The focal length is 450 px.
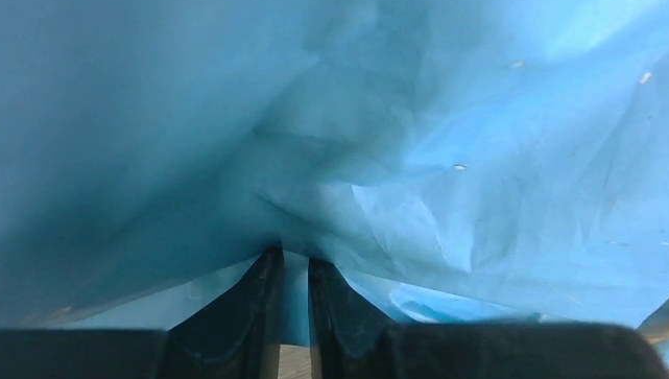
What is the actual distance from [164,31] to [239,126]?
0.033m

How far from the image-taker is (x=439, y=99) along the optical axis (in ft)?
0.473

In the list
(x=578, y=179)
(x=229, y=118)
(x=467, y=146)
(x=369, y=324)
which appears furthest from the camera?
(x=578, y=179)

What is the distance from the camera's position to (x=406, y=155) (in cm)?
14.7

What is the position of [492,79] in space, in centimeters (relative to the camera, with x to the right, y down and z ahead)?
(5.0, -3.5, 15.1)

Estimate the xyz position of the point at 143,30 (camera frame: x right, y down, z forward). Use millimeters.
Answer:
(-47, -39, 108)

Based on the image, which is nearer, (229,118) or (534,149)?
(229,118)

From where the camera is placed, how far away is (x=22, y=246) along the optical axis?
0.377ft

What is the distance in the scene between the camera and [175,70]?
115mm

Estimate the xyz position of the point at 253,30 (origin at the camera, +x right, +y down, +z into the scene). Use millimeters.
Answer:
(-22, -42, 120)

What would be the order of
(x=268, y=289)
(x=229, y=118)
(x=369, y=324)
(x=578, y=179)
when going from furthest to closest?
(x=578, y=179), (x=229, y=118), (x=268, y=289), (x=369, y=324)

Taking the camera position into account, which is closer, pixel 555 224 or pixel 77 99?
pixel 77 99

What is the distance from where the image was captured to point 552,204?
0.587 ft

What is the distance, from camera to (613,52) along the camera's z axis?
16.8cm

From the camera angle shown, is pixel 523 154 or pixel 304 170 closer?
pixel 304 170

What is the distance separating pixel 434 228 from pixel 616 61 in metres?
0.091

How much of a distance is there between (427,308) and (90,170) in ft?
0.406

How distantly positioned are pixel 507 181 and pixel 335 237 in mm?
70

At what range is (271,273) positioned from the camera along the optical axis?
0.392 feet

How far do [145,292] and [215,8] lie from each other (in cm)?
8.7

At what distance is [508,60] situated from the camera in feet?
0.493

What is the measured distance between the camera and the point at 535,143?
0.169 meters

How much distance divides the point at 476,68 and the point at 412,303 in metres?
0.084
